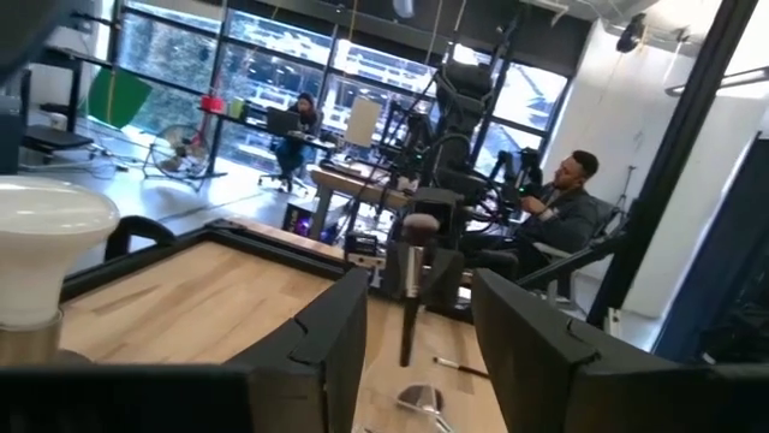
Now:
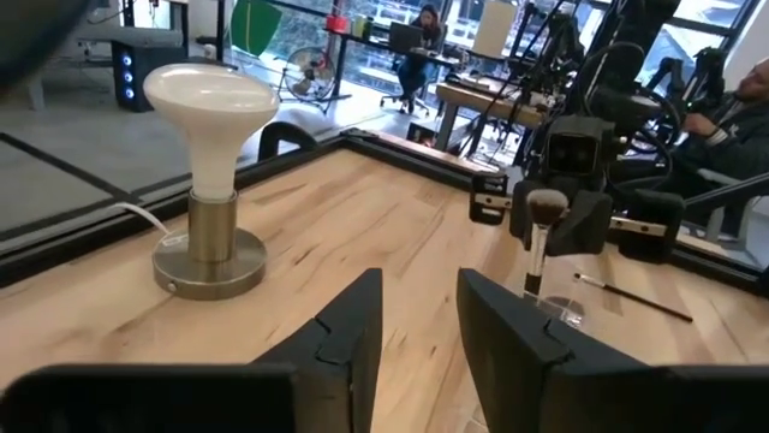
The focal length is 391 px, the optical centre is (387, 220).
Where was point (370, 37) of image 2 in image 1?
[248, 119]
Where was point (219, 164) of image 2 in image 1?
[38, 285]
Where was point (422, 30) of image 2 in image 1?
[299, 115]
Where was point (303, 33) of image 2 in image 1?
[177, 107]
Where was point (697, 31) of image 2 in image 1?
[524, 132]
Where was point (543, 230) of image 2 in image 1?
moved
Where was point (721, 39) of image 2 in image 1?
[540, 138]
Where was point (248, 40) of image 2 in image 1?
[109, 111]
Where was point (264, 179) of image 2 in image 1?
[108, 283]
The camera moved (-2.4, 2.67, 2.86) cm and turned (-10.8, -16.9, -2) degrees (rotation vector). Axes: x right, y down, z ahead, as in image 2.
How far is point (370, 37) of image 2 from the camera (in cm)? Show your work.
In image 1: (248, 119)
Lens distortion: small
Without the rotation = (248, 119) rotated by (10.8, 16.9, 2) degrees = (369, 41)
Parallax in y = 41 - 37 = 4 px, too small to triangulate
Estimated depth ~ 399.8 cm
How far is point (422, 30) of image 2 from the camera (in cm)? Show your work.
In image 1: (299, 115)
Lens distortion: small
Without the rotation = (299, 115) rotated by (10.8, 16.9, 2) degrees = (419, 32)
Parallax in x = 419 - 422 = -3 px, too small to triangulate
Estimated depth ~ 367.7 cm
